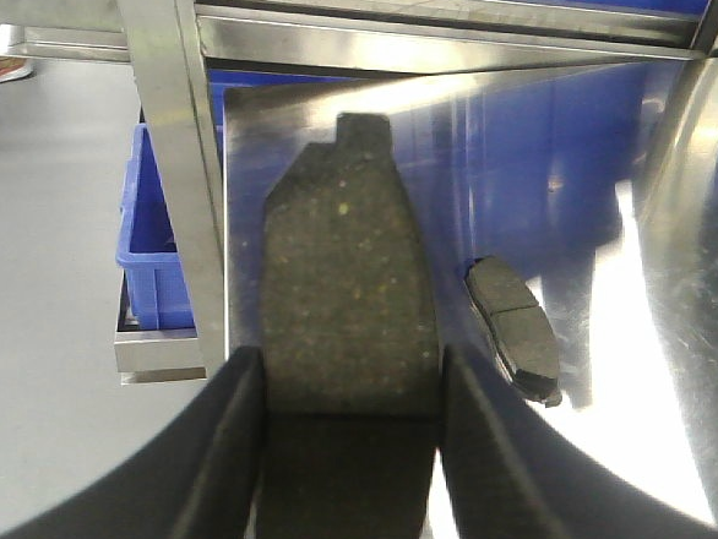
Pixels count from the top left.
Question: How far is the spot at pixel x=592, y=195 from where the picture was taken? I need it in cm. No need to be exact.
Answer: I'd say 48 centimetres.

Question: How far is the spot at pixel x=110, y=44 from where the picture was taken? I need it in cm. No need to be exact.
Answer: I'd say 58 centimetres.

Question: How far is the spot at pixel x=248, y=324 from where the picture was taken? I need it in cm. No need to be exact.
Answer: I'd say 37 centimetres.

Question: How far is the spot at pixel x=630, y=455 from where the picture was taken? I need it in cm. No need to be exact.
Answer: I'd say 33 centimetres.

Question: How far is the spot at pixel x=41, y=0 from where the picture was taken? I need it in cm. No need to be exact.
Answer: I'd say 53 centimetres.

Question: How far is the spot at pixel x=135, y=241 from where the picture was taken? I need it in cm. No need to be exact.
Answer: I'd say 85 centimetres.

